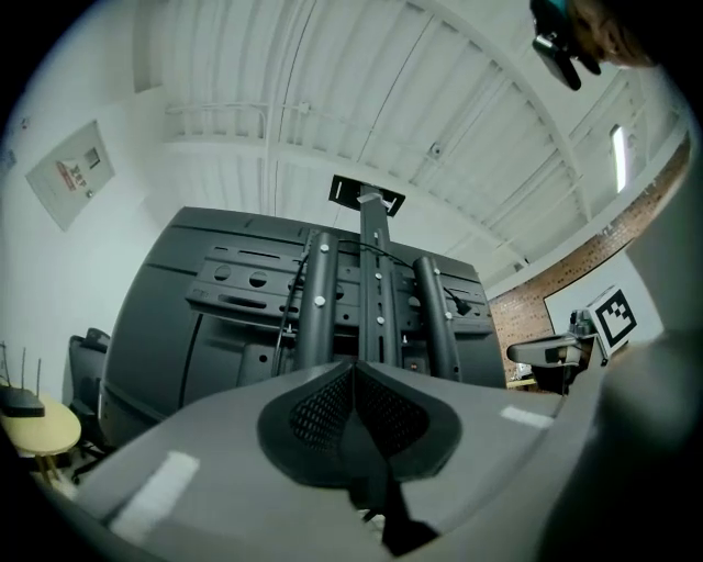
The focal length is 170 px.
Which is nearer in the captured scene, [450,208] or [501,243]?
[450,208]

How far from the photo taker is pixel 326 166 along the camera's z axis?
1.269 metres

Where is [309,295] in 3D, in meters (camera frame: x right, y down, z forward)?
(-0.058, 0.019, 0.217)

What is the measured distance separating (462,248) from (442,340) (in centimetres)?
272.5

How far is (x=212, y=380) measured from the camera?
216mm

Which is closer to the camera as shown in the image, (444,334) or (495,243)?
(444,334)

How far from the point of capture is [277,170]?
4.626ft

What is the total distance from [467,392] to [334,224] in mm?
2157

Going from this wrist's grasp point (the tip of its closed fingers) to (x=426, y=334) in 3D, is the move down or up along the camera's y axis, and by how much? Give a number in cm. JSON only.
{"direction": "down", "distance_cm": 4.0}

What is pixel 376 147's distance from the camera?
1.241 meters

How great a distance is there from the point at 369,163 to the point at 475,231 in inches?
62.61

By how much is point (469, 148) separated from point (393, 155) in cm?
75.6

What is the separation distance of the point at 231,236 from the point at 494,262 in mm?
3751

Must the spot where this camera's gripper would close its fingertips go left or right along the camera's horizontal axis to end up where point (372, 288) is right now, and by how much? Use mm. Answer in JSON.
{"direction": "right", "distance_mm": 29}

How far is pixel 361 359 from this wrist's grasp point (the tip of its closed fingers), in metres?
0.138

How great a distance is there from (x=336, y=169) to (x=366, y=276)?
55.30 inches

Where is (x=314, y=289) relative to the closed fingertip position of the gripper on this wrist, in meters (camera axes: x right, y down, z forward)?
(-0.059, -0.043, 0.111)

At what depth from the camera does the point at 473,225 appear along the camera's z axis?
5.876ft

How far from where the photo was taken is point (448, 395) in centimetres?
5.1

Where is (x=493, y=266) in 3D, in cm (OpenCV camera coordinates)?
(276.3, -30.0, 268.0)

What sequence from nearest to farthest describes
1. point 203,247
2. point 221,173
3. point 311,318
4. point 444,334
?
point 311,318, point 444,334, point 203,247, point 221,173

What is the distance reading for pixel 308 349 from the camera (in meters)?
0.182

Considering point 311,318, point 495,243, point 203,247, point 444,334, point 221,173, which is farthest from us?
point 495,243

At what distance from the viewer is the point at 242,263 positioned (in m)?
0.259

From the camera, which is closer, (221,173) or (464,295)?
(464,295)

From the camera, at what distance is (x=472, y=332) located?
0.325 meters

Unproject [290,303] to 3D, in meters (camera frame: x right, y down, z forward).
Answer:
(-0.096, 0.034, 0.247)
